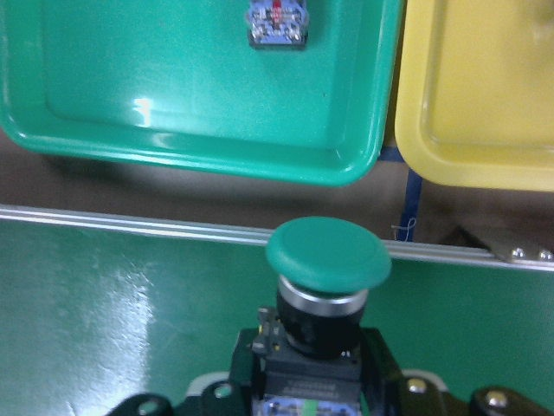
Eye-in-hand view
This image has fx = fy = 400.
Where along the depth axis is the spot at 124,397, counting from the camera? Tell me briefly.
Looks like 0.254 m.
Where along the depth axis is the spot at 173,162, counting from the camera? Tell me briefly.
Looks like 0.257 m.
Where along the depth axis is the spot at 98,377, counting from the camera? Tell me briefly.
Looks like 0.253 m.
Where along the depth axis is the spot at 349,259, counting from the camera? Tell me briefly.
Looks like 0.129 m.
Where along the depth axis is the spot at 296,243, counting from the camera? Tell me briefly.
Looks like 0.136 m.
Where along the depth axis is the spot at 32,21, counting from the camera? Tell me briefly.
Looks like 0.263 m.
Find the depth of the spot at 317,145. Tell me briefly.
I'd estimate 0.270 m.
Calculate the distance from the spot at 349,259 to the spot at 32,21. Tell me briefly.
They're about 0.267 m apart.
